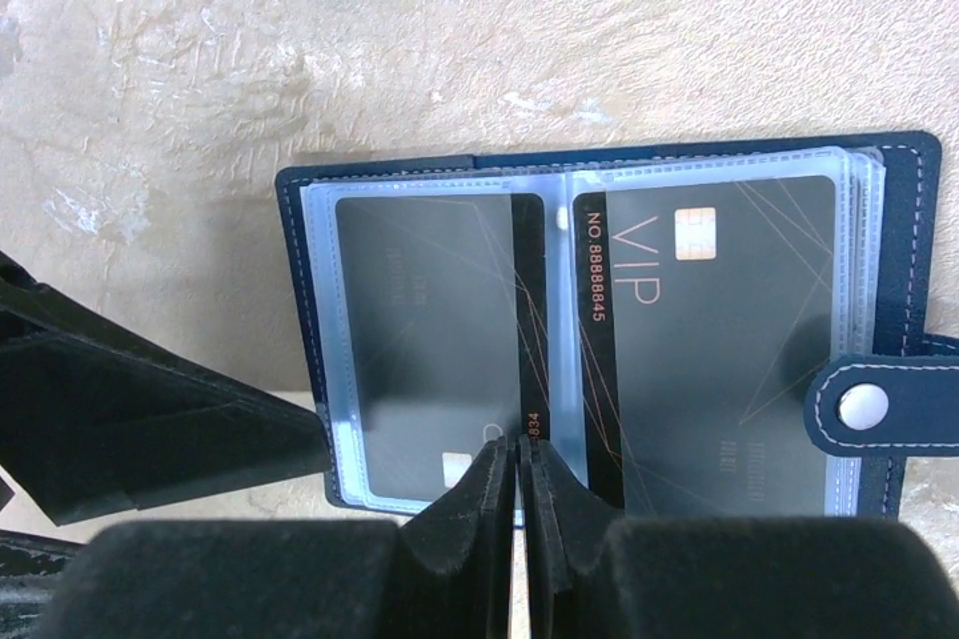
### how far from the card holder at pixel [914, 358] are the gripper tips right now
About 8.7 centimeters

### hand lined up w/ the dark credit card at pixel [440, 253] to within 2 centimeters? Answer yes or no.
No

